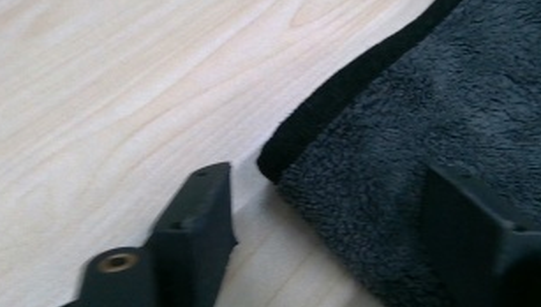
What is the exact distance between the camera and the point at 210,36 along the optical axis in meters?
0.152

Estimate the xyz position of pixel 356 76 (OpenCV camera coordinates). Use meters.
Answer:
(0.026, -0.023, 0.116)

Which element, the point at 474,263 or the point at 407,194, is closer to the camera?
the point at 474,263

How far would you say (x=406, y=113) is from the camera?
0.109 meters

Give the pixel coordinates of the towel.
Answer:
(538,87)

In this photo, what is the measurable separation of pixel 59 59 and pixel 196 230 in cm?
11.2

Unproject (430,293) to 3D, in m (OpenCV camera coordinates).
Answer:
(0.036, 0.031, 0.082)

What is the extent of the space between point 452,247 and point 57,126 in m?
0.126

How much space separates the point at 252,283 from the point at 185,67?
82 millimetres

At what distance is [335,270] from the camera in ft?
0.317

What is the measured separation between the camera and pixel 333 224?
0.299 ft

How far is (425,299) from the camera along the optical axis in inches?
3.21

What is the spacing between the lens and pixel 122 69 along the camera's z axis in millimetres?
144

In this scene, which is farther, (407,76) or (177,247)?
(407,76)

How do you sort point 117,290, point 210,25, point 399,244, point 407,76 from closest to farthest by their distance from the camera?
point 117,290 < point 399,244 < point 407,76 < point 210,25

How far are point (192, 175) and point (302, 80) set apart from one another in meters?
0.064

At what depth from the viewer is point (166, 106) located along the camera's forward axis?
0.445 ft

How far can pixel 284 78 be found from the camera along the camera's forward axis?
141 mm
